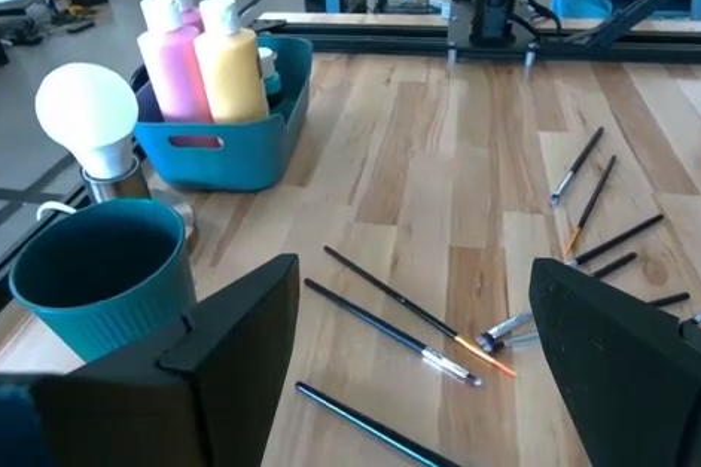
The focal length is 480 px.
If the blue bin at pixel [240, 167] were pushed a little toward the right edge of the frame, would it get farther from the centre?
no
If I tell the robot to shift its gripper rightward in the camera frame, will that help it reach the white cap at pixel [219, 8]?
no
Measuring sideways from the blue bin at pixel [240, 167], which edge of the frame, right or left, could a ruler reach only in the longest distance?
right
To line up the gripper with the white cap at pixel [219, 8], which way, left or right, should the gripper be moved in the camera's view?
left
